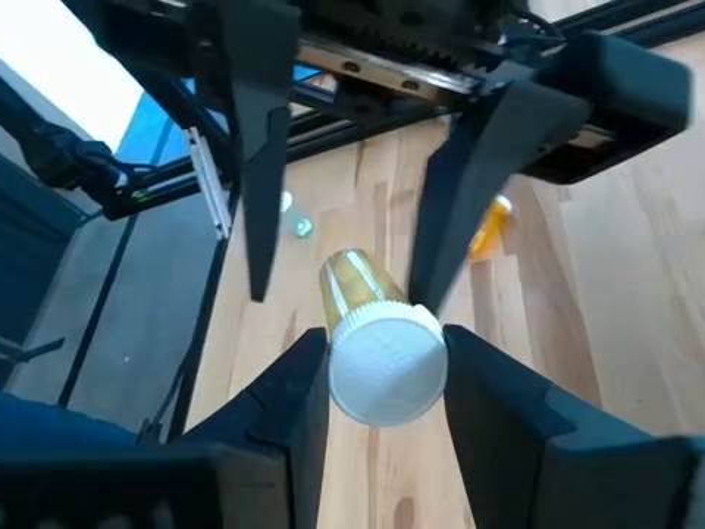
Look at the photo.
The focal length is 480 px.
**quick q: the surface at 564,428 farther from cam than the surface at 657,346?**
no

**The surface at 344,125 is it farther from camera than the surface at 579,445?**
yes

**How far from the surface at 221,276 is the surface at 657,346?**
18.5 inches

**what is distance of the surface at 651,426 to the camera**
13.0 inches

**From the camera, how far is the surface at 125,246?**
88.7 inches

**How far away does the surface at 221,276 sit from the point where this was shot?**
23.9 inches

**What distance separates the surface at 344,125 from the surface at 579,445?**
24.0 inches

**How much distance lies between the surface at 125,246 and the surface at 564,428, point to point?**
96.9 inches

